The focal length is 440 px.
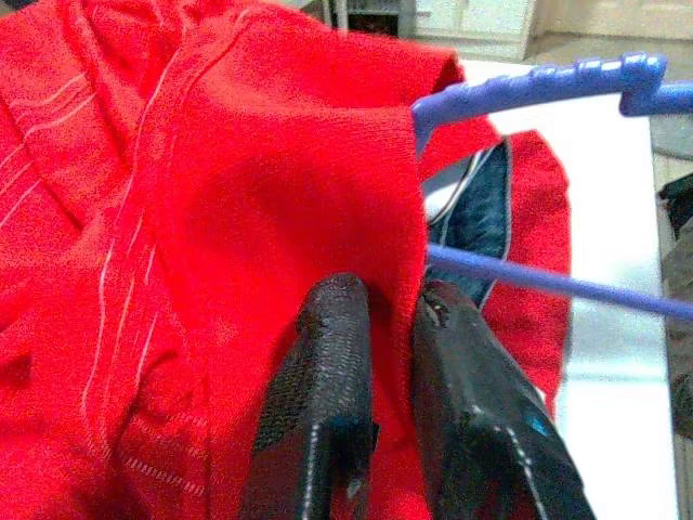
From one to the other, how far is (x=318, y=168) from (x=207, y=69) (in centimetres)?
6.2

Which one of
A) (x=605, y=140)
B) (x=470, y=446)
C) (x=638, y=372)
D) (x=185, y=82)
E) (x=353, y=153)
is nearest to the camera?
(x=470, y=446)

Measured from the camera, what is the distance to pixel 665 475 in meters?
0.189

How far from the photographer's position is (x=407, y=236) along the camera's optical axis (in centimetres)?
8.3

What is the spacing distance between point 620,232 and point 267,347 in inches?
9.80

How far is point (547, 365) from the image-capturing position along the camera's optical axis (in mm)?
221

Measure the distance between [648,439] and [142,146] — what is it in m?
0.240

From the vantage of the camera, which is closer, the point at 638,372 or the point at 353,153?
the point at 353,153

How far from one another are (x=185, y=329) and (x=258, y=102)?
0.208ft

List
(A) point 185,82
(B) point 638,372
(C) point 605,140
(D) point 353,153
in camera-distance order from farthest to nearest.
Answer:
1. (C) point 605,140
2. (B) point 638,372
3. (A) point 185,82
4. (D) point 353,153

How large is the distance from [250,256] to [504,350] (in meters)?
0.066

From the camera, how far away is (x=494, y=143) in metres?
0.197

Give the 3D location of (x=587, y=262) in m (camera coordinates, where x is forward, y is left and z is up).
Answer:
(0.257, -0.143, -0.001)

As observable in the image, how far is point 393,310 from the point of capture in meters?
0.082

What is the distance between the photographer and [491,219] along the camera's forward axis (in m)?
0.241

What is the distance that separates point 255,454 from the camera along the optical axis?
2.32 inches

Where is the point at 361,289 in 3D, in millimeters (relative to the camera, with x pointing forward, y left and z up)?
(82, -3, -5)

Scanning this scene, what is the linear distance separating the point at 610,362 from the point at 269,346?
0.668 feet

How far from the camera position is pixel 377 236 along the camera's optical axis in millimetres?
89

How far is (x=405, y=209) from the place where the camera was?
0.083 meters

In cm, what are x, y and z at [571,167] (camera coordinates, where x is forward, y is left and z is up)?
(30.6, -15.9, 6.6)

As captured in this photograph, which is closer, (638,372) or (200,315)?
(200,315)

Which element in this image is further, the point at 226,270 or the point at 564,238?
the point at 564,238
